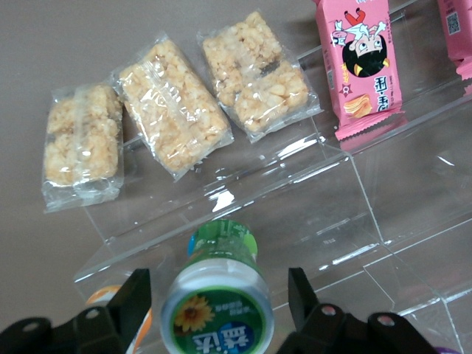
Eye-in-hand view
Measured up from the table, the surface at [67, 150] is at 48 mm.
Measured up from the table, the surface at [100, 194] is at 57 mm.
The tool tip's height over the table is 147 mm.
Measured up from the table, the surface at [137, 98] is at 29 mm.
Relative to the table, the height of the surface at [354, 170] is 0 mm.
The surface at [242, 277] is 169 mm above the table.
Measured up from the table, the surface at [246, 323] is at 172 mm.
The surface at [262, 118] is 56 mm above the table.
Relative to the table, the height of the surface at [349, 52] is 67 mm.
